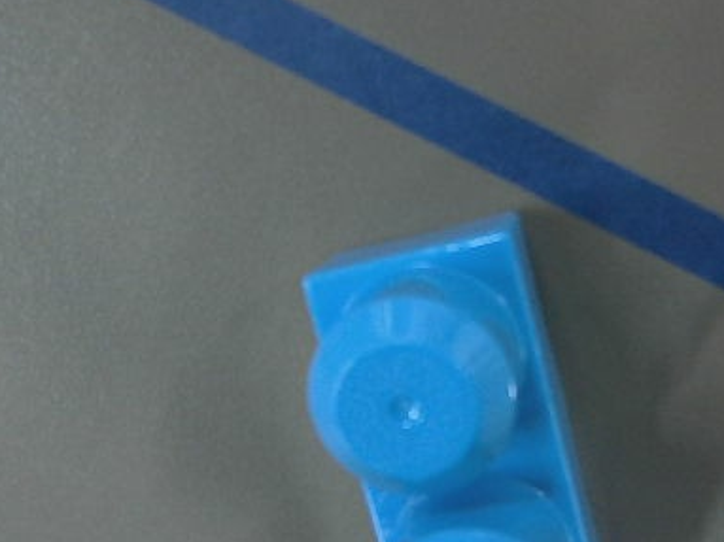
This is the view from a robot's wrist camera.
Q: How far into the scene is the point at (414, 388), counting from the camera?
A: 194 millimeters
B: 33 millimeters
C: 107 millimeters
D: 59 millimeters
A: C
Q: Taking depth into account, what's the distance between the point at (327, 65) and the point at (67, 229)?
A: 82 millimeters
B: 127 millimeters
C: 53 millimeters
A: C
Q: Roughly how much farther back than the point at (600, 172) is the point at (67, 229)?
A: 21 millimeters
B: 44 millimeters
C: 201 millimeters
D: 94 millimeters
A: A
